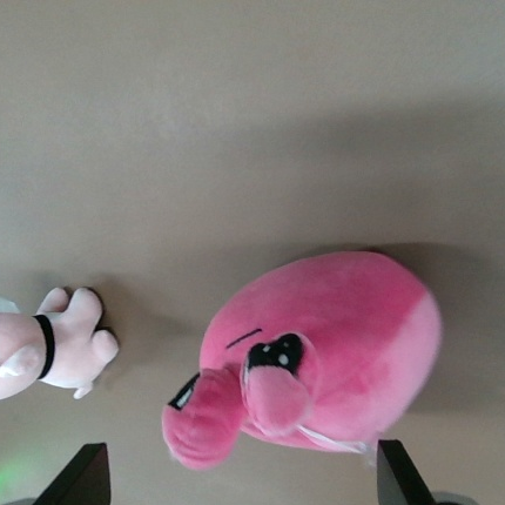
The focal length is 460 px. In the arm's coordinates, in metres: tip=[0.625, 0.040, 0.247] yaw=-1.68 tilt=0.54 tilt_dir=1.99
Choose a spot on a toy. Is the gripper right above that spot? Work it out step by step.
Toy: at (318, 352)
Spot straight below the gripper: (362, 300)
Error right in the image ≈ -0.011 m
Error up in the image ≈ -0.014 m
Image right, in the arm's axes = (cos(yaw), sin(yaw)) = (cos(-1.68), sin(-1.68)) = (-0.109, -0.994)
Image up, in the arm's axes = (-sin(yaw), cos(yaw)) = (0.994, -0.109)
Move = error right · image right + error up · image up = -0.011 · (-0.109, -0.994) + (-0.014) · (0.994, -0.109) = (-0.013, 0.012) m
New position = tip + move = (0.625, 0.040) + (-0.013, 0.012) = (0.612, 0.052) m
Length of the move = √((-0.013)² + 0.012²) = 0.018 m
Lined up (within 0.02 m)? 0.018 < 0.02, so yes
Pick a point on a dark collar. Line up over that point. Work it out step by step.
Dark collar: at (49, 345)
Spot straight below the gripper: (362, 300)
Error right in the image ≈ -0.351 m
Error up in the image ≈ -0.131 m
Image right, in the arm's axes = (cos(yaw), sin(yaw)) = (cos(-1.68), sin(-1.68)) = (-0.109, -0.994)
Image up, in the arm's axes = (-sin(yaw), cos(yaw)) = (0.994, -0.109)
Move = error right · image right + error up · image up = -0.351 · (-0.109, -0.994) + (-0.131) · (0.994, -0.109) = (-0.092, 0.363) m
New position = tip + move = (0.625, 0.040) + (-0.092, 0.363) = (0.533, 0.403) m
Length of the move = √((-0.092)² + 0.363²) = 0.374 m
Lined up to begin with (within 0.02 m)? 0.374 ≥ 0.02, so no
